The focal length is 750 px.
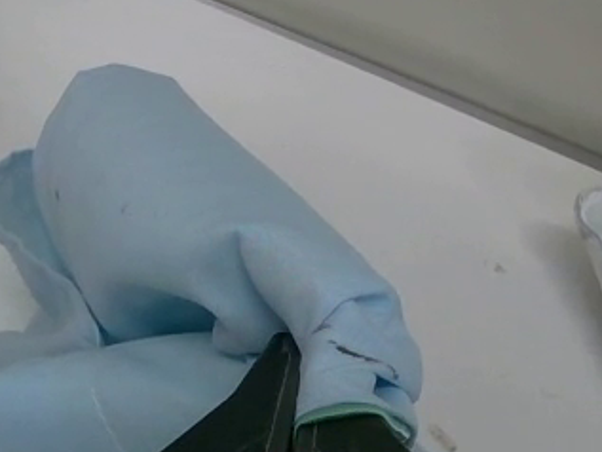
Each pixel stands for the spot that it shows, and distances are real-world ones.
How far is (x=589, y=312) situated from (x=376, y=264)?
22.2 centimetres

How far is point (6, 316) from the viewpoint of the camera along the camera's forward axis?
537 mm

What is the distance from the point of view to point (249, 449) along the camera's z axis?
8.7 centimetres

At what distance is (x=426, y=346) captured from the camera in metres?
0.631

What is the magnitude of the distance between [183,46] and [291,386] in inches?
22.94

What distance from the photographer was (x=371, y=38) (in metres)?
0.693

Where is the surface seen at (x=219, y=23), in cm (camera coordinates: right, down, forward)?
(-7.2, -17.9, 67.8)

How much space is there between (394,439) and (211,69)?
0.598 meters

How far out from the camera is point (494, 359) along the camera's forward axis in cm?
64.7

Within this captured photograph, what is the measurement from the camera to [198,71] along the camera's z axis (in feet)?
2.147

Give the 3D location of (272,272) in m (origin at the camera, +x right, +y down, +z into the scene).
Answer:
(-0.005, 0.009, 0.147)

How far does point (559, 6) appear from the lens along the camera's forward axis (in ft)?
1.965

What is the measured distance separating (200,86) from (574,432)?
0.448 m

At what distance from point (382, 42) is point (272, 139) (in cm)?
14.1

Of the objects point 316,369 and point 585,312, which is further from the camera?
point 585,312

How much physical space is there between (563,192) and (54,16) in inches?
19.48

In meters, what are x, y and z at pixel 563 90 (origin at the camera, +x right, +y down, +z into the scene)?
(0.245, -0.126, 0.693)

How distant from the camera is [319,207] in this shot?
0.645m

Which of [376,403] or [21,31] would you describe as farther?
[21,31]

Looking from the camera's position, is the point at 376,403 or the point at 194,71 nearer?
the point at 376,403

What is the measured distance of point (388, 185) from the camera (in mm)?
674
